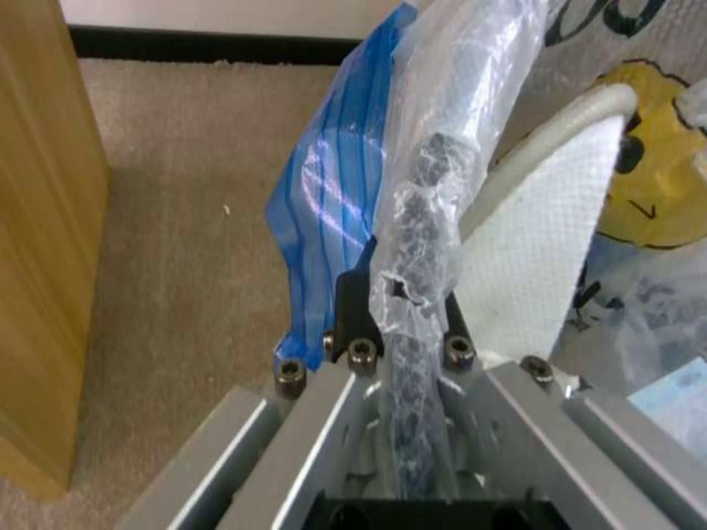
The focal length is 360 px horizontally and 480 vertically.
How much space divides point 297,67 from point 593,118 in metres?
0.783

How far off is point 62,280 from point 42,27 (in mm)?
195

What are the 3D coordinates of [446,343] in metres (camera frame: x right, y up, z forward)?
(0.027, -0.017, 0.104)

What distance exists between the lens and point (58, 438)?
1.150 ft

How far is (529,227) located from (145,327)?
0.468 metres

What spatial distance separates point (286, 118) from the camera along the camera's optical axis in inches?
28.64

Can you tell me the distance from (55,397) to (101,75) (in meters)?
0.515

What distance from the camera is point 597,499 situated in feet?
0.202

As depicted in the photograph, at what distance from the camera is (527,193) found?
143 millimetres

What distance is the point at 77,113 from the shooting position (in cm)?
44.3

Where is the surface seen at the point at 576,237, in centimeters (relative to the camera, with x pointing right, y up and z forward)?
(9.2, 0.8, 14.8)

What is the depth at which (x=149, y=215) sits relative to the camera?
542mm

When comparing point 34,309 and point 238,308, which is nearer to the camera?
point 34,309

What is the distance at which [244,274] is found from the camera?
20.80 inches

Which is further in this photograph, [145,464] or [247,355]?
[247,355]

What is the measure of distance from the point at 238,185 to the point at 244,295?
0.172m

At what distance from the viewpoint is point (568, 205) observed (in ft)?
0.471

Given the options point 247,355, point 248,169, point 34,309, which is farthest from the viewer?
point 248,169

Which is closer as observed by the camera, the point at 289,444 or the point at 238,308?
the point at 289,444

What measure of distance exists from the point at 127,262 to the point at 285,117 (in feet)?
1.203

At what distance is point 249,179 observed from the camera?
623mm

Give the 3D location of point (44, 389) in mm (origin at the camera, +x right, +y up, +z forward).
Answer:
(-286, -88, 330)

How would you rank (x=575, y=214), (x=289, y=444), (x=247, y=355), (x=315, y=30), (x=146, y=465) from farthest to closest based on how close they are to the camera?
(x=315, y=30) > (x=247, y=355) > (x=146, y=465) > (x=575, y=214) > (x=289, y=444)
